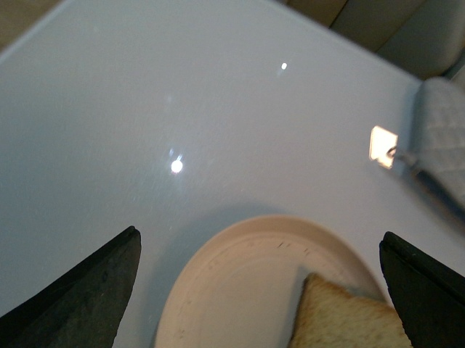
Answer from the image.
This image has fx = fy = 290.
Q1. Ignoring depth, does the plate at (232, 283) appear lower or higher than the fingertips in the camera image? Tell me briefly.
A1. In the camera image, the plate at (232, 283) appears lower than the fingertips.

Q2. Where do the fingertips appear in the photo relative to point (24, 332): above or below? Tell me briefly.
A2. In the photo, the fingertips are above point (24, 332).

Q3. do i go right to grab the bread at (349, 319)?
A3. yes

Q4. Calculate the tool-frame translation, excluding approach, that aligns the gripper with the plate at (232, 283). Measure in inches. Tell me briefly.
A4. Move 0.3 inches left and 5.7 inches down.

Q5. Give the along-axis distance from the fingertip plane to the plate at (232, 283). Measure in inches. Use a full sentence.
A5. The axial distance from the jaws to the plate at (232, 283) is 4.0 inches.

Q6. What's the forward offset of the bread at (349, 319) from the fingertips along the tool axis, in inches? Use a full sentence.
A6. The bread at (349, 319) lies ahead of the gripper tips, along the gripper axis, by 3.1 inches.

